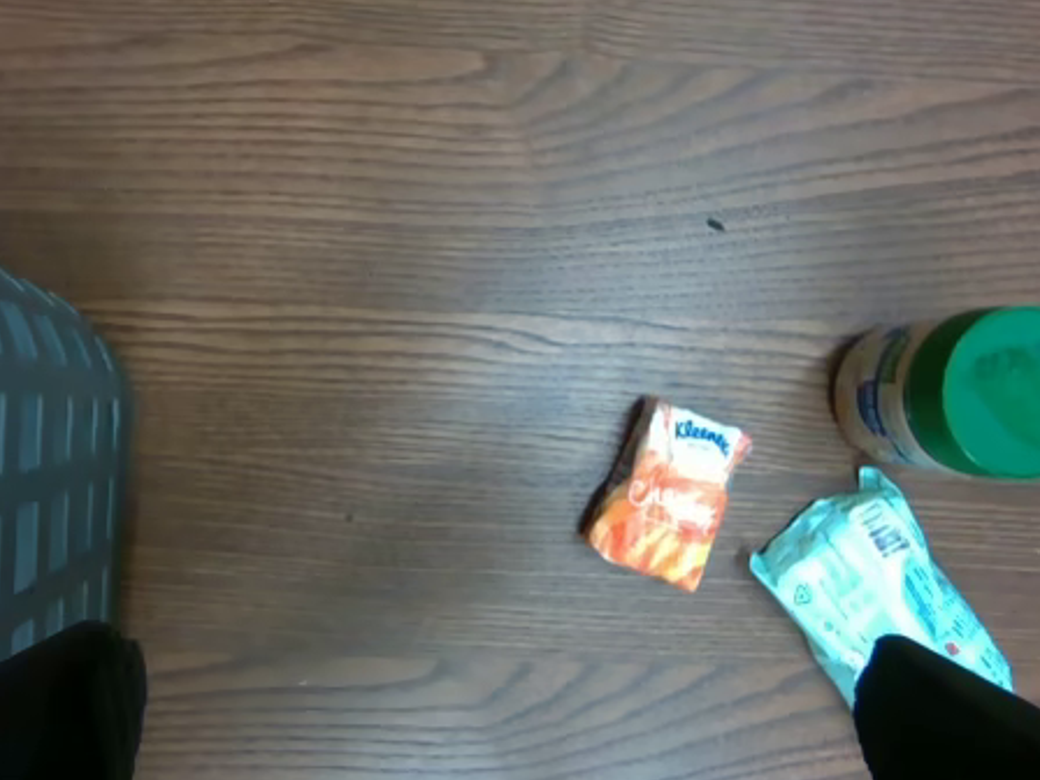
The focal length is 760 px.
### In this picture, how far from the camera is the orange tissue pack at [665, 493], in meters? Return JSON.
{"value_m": 0.326}

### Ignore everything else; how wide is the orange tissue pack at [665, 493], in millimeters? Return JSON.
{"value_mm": 50}

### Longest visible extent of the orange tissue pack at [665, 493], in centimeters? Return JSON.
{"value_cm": 7.2}

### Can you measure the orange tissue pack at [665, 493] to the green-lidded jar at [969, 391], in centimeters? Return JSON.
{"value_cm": 12.1}

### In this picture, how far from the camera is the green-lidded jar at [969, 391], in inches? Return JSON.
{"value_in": 10.9}

